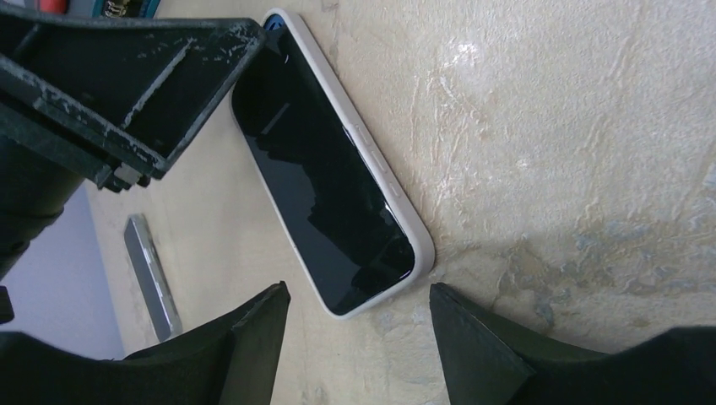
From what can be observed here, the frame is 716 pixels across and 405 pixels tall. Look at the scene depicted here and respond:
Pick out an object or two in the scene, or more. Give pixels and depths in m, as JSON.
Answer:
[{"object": "phone", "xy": [321, 186], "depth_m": 0.177}]

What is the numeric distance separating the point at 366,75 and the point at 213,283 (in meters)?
0.238

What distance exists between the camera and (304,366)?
0.236 m

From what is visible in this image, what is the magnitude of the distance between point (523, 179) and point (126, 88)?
161 millimetres

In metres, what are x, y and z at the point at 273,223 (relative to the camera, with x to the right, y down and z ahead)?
(-0.058, 0.010, 0.233)

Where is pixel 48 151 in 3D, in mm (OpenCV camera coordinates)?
(-125, -22, 143)

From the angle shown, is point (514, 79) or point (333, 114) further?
point (333, 114)

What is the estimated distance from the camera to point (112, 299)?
2.097ft

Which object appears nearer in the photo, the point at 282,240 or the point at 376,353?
the point at 376,353

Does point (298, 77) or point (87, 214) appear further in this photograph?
point (87, 214)

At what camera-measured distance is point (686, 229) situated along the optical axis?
0.095m

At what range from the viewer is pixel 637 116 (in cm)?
9.8

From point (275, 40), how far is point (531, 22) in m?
0.123

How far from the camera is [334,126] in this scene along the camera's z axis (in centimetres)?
16.4

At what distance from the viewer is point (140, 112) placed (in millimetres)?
156

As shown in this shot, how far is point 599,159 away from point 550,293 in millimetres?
46

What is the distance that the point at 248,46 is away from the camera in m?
0.172

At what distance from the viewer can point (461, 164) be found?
0.137 meters
